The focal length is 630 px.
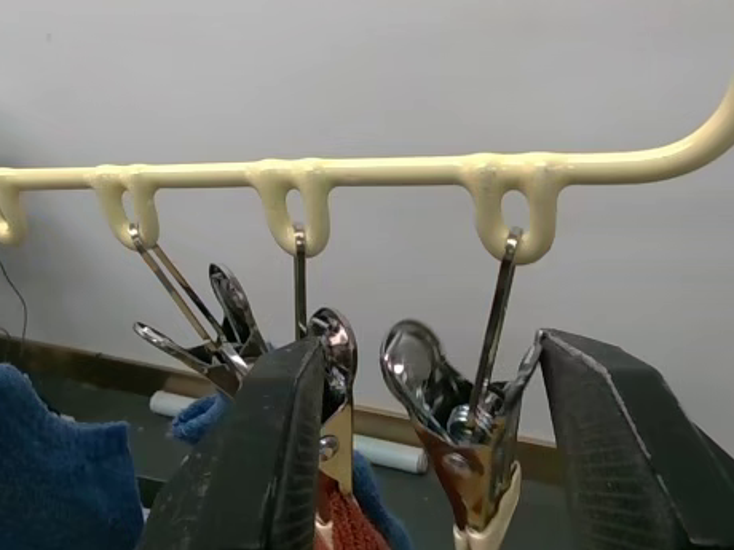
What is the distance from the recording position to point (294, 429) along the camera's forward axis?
0.245ft

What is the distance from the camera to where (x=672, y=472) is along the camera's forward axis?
65mm

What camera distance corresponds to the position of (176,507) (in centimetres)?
6.6

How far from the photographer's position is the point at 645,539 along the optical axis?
0.215ft

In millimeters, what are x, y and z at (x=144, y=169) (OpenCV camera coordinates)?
(-58, -27, 164)

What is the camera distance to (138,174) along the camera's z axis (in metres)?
0.164

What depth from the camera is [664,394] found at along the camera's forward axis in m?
0.075

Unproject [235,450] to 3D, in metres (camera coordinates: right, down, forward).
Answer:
(-0.015, 0.020, 0.071)

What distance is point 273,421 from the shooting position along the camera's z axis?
2.92 inches

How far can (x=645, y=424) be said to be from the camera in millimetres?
71

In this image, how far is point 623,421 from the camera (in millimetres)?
73

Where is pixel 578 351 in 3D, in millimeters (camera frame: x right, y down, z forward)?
(31, 11, 91)
